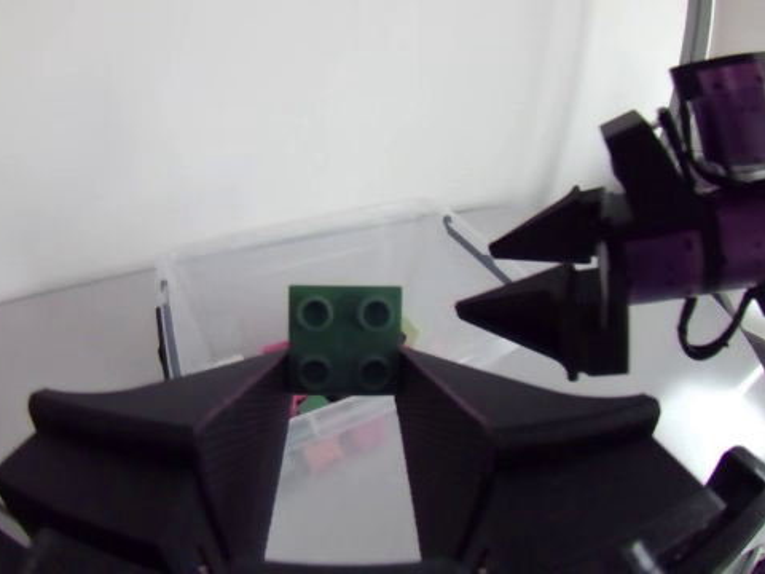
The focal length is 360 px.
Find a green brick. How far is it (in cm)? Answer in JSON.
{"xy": [343, 318], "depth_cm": 10.0}
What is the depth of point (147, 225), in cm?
49.4
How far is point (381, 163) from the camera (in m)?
0.600
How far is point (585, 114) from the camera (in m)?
0.725
